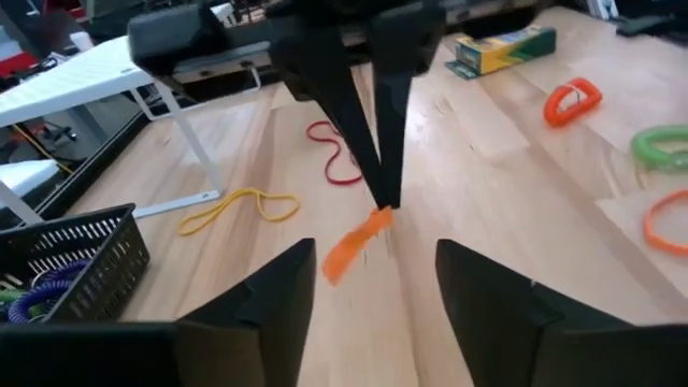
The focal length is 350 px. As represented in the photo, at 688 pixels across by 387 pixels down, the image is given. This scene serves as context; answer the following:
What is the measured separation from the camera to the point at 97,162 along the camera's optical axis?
498 mm

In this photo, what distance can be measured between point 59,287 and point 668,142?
47.1cm

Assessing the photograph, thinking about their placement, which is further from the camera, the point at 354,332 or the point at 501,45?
the point at 501,45

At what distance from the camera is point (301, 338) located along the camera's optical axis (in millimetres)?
87

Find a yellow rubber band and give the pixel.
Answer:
(245, 191)

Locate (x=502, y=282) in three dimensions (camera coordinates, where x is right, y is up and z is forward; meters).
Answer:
(0.033, -0.018, 0.074)

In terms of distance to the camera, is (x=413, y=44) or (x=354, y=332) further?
(x=354, y=332)

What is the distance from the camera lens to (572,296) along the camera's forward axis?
0.187m

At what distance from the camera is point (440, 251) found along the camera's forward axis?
0.103 meters

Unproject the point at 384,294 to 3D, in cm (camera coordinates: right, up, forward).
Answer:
(2.4, -6.1, 21.9)

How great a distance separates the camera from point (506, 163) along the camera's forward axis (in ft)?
0.942

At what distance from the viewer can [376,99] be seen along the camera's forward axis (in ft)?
0.473

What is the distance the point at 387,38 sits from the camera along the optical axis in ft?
0.446

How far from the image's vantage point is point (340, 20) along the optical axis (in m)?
0.149

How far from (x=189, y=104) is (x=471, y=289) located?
0.669 meters

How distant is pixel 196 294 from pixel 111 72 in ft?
0.698

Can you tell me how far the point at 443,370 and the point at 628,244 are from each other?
134 millimetres

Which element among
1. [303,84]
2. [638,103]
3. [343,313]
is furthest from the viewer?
[638,103]
